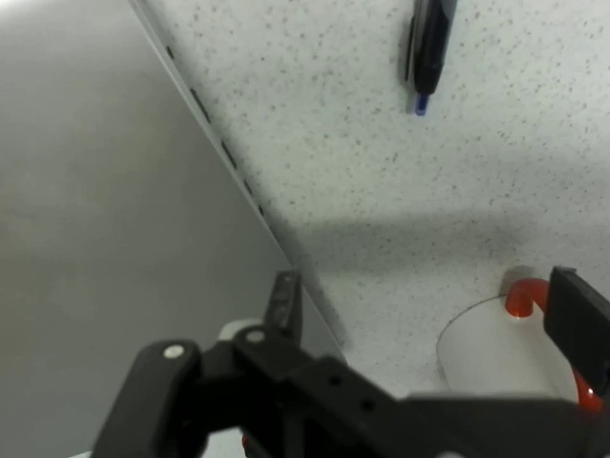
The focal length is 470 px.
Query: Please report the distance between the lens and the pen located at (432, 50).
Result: 0.170 meters.
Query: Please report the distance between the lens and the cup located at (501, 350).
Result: 0.251 meters.
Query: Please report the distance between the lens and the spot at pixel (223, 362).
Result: 0.115 meters.
